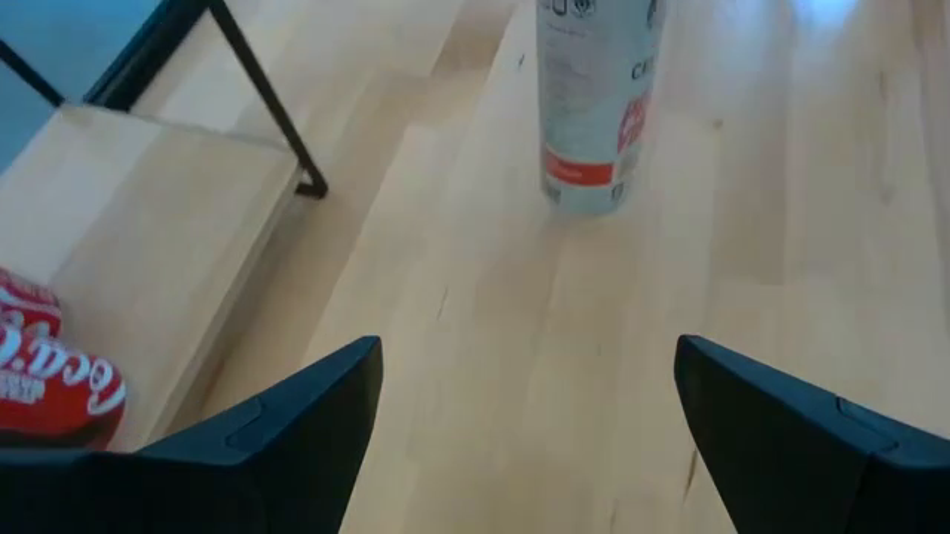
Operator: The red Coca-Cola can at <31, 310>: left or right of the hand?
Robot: Left.
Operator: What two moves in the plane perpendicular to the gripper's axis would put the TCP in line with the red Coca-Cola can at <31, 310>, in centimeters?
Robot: 24.7 cm left and 5.0 cm down.
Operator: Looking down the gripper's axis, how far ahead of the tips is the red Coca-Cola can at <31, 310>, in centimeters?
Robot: 13.2 cm.
